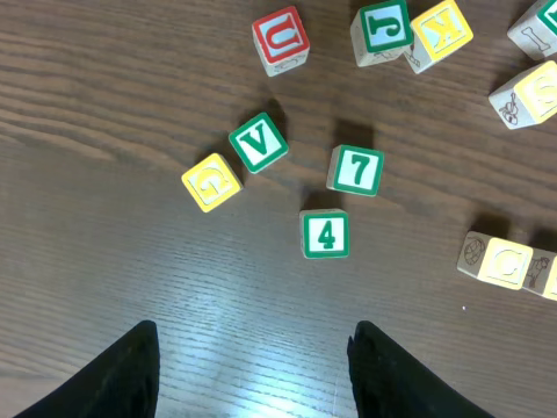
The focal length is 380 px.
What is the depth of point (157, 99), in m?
0.282
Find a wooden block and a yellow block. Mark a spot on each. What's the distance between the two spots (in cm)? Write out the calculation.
Wooden block: at (280, 38), depth ≈ 24.4 cm
Yellow block: at (545, 92), depth ≈ 23.8 cm
Offset across the image ≈ 17.3 cm
Depth offset = 24.4 − 23.8 = 0.6 cm
Straight-line distance = √(offset across the image² + depth offset²) = √(17.3² + 0.6²) = 17.3 cm
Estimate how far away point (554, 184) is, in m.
0.271
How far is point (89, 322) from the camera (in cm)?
29.7
